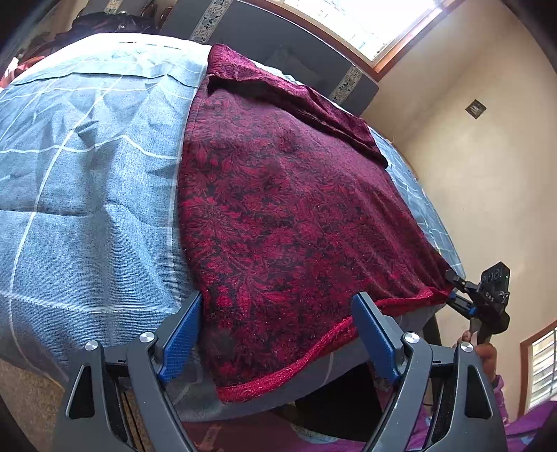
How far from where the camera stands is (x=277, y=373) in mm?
101

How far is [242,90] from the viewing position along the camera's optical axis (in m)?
0.26

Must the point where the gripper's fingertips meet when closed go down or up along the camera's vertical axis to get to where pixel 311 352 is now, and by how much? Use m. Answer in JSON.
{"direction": "down", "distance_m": 0.037}

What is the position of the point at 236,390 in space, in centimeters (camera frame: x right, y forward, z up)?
(-2.3, 8.8, -8.0)

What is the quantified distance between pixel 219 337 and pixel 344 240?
0.492 feet

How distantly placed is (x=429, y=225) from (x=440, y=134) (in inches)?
68.71

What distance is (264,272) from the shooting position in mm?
140

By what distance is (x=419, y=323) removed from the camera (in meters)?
0.27

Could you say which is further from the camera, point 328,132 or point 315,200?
point 328,132

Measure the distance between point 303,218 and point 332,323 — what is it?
9.1 centimetres

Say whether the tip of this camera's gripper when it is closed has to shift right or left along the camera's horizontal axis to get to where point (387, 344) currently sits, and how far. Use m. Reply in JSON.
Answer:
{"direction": "right", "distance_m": 0.043}

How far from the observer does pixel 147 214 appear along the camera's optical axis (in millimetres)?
122

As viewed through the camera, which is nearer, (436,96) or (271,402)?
(271,402)

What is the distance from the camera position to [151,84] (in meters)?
0.19

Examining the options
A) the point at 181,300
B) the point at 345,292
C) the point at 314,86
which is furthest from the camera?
the point at 314,86

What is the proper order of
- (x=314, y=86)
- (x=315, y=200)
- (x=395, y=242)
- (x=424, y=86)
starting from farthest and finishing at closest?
(x=424, y=86), (x=314, y=86), (x=395, y=242), (x=315, y=200)

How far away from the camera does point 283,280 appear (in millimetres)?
143

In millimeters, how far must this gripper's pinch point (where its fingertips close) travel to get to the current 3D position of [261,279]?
14

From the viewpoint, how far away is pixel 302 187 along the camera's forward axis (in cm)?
20.9

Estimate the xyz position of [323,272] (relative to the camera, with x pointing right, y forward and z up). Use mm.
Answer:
(35, 169, -30)

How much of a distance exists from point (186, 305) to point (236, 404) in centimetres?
7.7

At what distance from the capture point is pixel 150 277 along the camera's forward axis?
104 millimetres

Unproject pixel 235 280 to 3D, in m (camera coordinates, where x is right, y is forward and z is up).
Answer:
(-0.027, 0.124, -0.027)

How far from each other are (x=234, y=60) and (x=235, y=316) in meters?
0.42

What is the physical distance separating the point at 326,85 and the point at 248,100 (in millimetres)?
1336

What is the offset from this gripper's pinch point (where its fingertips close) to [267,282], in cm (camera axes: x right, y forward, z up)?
(-0.8, 0.6, 0.4)

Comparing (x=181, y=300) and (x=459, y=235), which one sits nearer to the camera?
(x=181, y=300)
